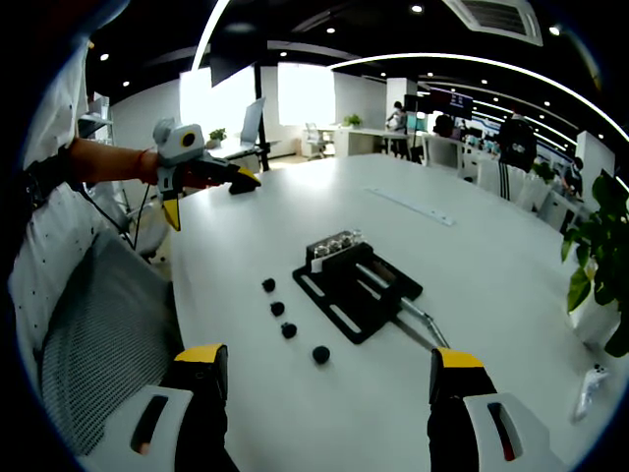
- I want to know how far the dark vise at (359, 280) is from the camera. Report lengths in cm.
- 29.0 centimetres
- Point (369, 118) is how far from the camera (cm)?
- 529.6 centimetres
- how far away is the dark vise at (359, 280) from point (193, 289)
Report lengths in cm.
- 26.3 centimetres
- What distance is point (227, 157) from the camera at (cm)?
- 75.6 centimetres
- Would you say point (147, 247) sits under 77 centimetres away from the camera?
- no
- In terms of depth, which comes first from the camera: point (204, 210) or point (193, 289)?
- point (193, 289)
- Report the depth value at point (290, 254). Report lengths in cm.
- 36.1 centimetres
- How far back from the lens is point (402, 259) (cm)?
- 34.6 centimetres
